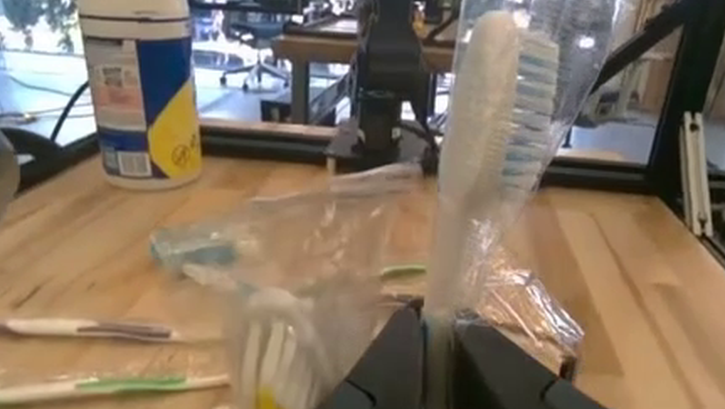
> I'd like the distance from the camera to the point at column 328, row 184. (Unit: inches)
25.5 inches.
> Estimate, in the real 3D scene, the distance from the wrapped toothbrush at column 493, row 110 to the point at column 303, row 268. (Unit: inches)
14.9 inches.
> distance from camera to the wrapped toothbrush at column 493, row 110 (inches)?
4.0 inches.
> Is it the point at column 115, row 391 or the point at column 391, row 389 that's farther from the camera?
The point at column 115, row 391.
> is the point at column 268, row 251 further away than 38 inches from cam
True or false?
False.
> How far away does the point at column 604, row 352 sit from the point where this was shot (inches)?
14.6 inches.
